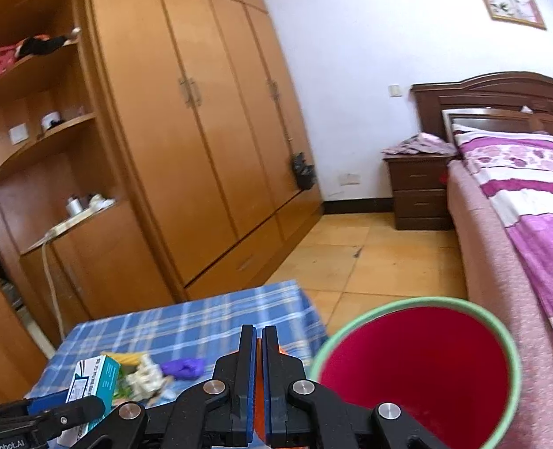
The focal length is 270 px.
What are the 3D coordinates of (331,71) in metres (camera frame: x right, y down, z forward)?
(0.437, -1.212, 1.872)

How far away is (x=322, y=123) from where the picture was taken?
2.10 metres

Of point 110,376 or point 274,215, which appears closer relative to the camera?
point 110,376

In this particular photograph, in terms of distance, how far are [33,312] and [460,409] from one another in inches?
59.71

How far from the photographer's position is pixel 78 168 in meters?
1.02

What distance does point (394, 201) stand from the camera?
1741 mm

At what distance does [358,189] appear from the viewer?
7.208ft

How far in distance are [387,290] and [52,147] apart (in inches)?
66.73

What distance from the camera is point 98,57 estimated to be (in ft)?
2.36

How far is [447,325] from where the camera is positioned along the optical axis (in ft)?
0.96

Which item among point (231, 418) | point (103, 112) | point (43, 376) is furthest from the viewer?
point (103, 112)

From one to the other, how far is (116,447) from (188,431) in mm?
20

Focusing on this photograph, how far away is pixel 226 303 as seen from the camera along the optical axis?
49.7 cm

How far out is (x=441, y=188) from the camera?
1543 mm

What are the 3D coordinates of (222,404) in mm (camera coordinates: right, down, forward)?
(-16, 54, 68)

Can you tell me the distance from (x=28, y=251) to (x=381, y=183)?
2307mm

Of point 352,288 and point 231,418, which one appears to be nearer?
point 231,418

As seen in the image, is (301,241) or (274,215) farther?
(301,241)

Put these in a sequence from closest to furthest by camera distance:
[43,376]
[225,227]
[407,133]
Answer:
[43,376], [225,227], [407,133]

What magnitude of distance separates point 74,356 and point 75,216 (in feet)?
1.92

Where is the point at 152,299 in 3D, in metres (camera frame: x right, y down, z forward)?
(-0.499, 0.291, 0.984)

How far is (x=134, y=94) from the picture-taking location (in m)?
0.86

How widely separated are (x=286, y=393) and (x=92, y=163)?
3.907 ft
